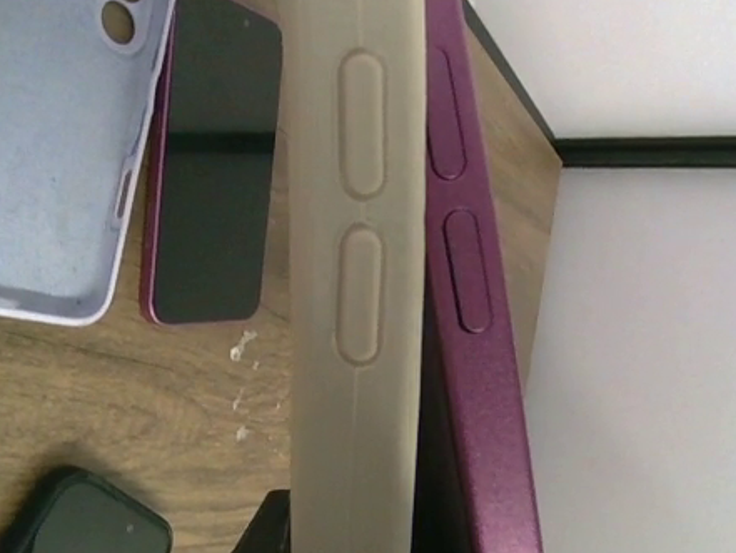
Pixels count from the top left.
<question>For this photo, is the cream phone case @ <344, 216> or the empty lilac case @ <27, 116> closer to the camera? Tell me briefly.</question>
<answer>Looks like the cream phone case.</answer>
<question>Looking at this photo, what's the depth of the magenta phone @ <471, 266> in mm? Tell me briefly.</question>
<answer>Roughly 69 mm from the viewpoint.</answer>
<question>Guess how far the pink-edged phone @ <214, 159> is from the lens. Give it in mm. Tell me briefly.</question>
<answer>About 293 mm from the camera.</answer>
<question>Judging from the image, how far is the empty lilac case @ <27, 116> from the magenta phone @ <471, 266> in mm? Tell me briefly.</question>
<answer>I'd say 206 mm.</answer>
<question>Distance of point <272, 229> from the lens in mm? Tell me briefly.</question>
<answer>It's roughly 344 mm from the lens.</answer>
